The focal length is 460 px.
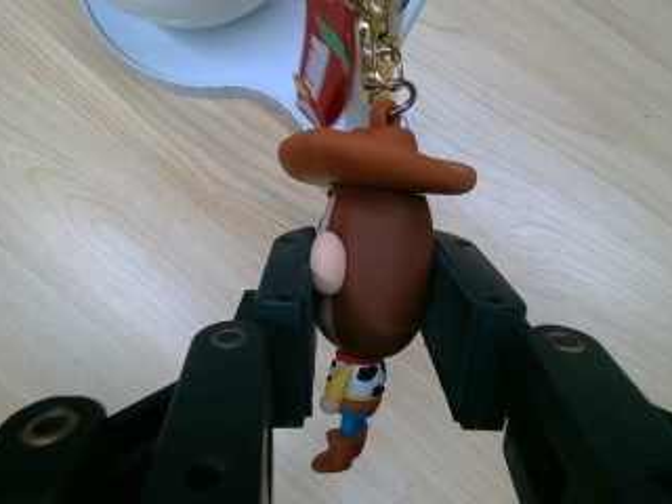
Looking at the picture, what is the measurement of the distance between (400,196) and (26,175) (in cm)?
27.3

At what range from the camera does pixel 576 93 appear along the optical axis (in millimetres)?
273

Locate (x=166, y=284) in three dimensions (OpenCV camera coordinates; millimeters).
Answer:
(-99, 19, 265)

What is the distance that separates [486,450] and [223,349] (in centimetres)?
23.5

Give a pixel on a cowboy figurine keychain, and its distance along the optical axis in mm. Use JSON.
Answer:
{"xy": [376, 253], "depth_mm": 87}

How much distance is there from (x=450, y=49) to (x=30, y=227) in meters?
0.274

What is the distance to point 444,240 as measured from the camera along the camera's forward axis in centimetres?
10.0

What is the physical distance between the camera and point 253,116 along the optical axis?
0.273 m

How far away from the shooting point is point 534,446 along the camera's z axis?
66 millimetres

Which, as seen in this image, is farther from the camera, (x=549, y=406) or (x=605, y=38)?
(x=605, y=38)

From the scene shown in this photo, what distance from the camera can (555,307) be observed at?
0.861ft

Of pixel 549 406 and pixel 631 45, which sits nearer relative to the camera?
pixel 549 406

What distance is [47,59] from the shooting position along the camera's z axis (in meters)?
0.278

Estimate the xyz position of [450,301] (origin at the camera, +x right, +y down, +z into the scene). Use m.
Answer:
(0.021, 0.009, 0.085)

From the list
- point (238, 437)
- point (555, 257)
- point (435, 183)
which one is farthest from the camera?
point (555, 257)

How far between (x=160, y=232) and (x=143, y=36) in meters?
0.114

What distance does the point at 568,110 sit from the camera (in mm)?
272

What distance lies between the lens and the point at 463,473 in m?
0.256
